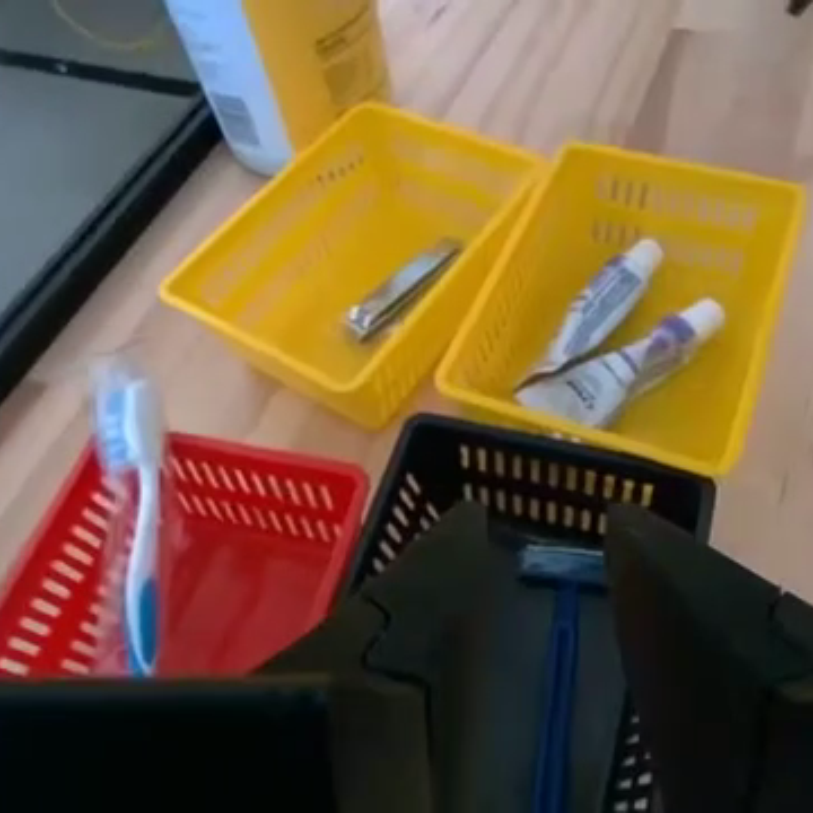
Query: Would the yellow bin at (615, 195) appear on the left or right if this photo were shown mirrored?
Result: left
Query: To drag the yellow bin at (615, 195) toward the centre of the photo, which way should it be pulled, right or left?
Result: left
